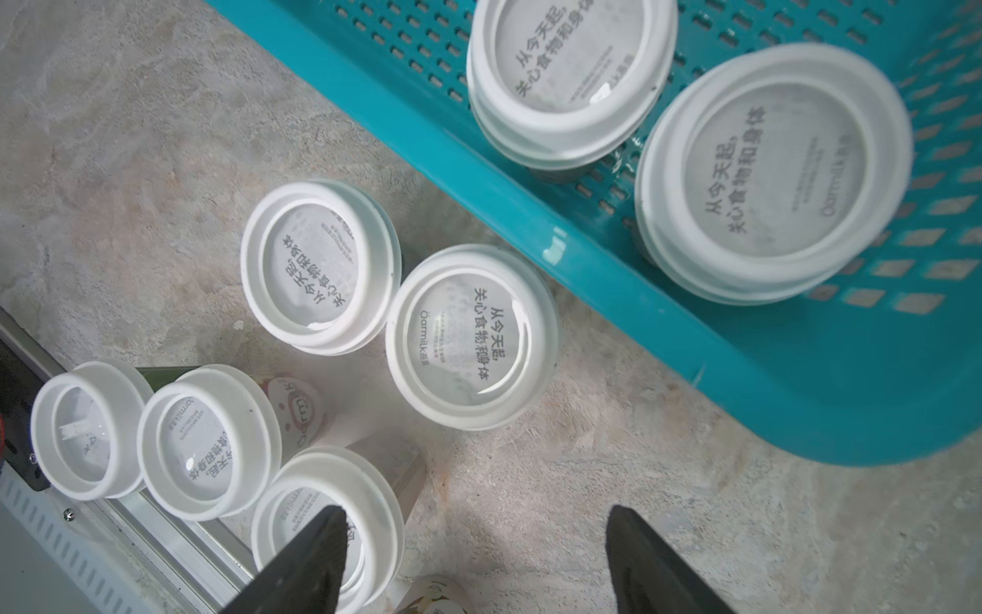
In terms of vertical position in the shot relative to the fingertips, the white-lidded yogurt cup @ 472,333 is further up.
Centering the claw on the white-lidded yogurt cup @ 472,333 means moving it 0 centimetres to the left and 2 centimetres up.
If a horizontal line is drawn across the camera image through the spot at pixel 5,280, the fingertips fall below it.
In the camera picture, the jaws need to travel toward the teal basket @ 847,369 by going up.
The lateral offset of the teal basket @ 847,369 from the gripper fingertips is 10 centimetres to the right.
